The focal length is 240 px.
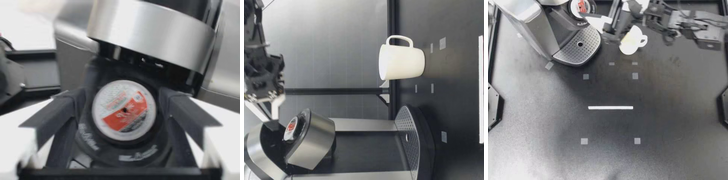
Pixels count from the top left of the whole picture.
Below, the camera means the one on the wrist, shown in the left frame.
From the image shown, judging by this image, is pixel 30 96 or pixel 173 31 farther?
pixel 30 96

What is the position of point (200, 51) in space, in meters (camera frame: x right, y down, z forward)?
(0.058, -0.030, 0.171)

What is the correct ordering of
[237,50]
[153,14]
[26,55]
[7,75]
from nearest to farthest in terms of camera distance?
[153,14] < [237,50] < [7,75] < [26,55]

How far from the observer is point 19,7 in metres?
0.814

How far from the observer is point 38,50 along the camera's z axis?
67.7cm

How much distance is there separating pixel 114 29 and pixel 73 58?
124 millimetres

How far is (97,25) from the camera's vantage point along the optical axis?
0.170m

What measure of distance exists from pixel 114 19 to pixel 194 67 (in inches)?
2.61

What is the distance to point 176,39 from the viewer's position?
15.8cm

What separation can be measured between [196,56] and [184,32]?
0.070 feet

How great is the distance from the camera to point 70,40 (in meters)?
0.261

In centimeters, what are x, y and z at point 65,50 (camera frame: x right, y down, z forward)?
(-6.1, -4.9, 27.3)

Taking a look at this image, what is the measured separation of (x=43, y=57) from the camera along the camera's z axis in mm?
685

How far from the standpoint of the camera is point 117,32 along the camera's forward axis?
0.160 meters

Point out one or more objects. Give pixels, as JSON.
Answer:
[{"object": "capsule", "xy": [123, 106]}]

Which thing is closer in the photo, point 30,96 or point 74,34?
point 74,34

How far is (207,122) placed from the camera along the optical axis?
72 mm

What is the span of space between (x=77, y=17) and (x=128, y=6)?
0.400ft
